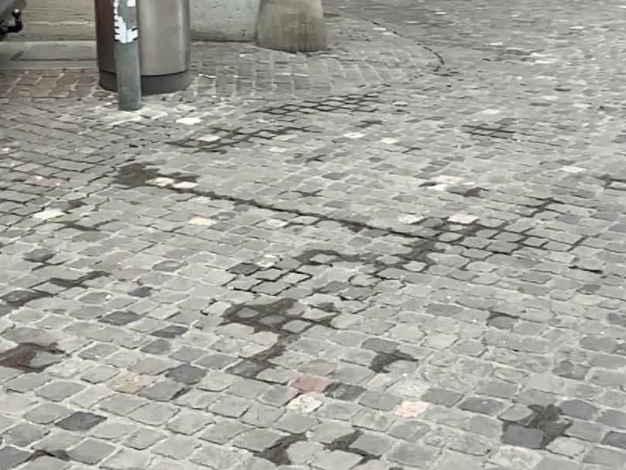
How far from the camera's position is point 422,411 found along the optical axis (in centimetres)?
313

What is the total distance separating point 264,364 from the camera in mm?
3442

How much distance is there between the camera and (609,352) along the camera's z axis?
3.42m

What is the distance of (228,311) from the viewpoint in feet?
12.5

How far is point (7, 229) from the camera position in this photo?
4.67 meters
